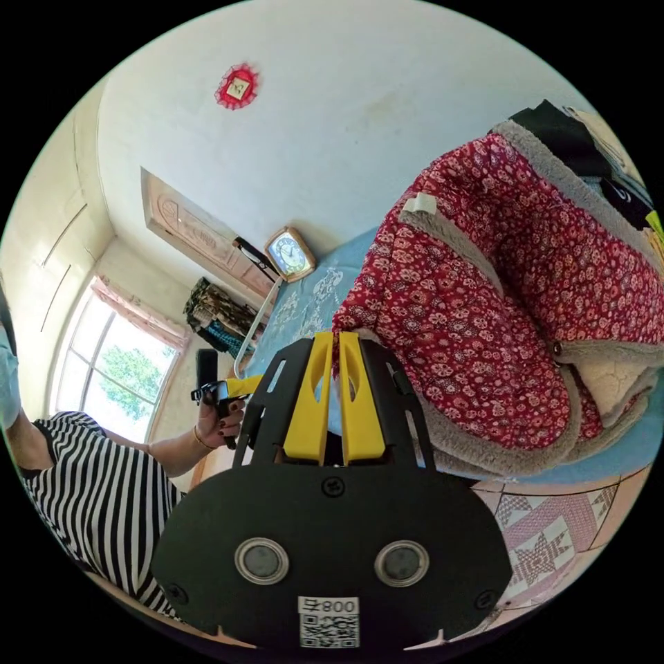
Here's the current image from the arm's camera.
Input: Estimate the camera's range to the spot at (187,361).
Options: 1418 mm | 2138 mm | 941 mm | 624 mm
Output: 2138 mm
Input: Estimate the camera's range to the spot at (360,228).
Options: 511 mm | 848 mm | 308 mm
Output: 848 mm
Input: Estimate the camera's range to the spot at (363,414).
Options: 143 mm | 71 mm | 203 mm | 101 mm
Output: 71 mm
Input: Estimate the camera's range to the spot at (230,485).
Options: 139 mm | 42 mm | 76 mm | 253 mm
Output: 42 mm
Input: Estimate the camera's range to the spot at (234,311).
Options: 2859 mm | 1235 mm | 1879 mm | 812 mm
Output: 1879 mm
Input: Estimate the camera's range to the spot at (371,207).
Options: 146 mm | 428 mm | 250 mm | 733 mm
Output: 733 mm
